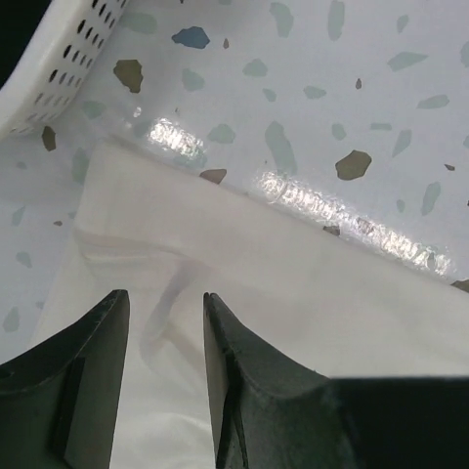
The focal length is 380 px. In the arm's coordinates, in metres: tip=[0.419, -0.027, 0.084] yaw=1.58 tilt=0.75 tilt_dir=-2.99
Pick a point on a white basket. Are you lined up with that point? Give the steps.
White basket: pixel (15, 107)
Spot straight below the gripper: (185, 267)
Offset right in the picture ≈ -0.048 m
Offset up in the picture ≈ 0.069 m
Picture right, in the arm's axes = (cos(yaw), sin(yaw)) = (cos(1.58), sin(1.58)) = (-0.009, 1.000)
Picture up, in the arm's axes = (-sin(yaw), cos(yaw)) = (-1.000, -0.009)
Move = offset right × picture right + offset up × picture up = -0.048 × (-0.009, 1.000) + 0.069 × (-1.000, -0.009) = (-0.069, -0.049) m
Target = tip + move = (0.419, -0.027) + (-0.069, -0.049) = (0.350, -0.076) m
Distance to move = √((-0.069)² + (-0.049)²) = 0.085 m
Lined up (within 0.02 m)? 0.085 ≥ 0.02, so no
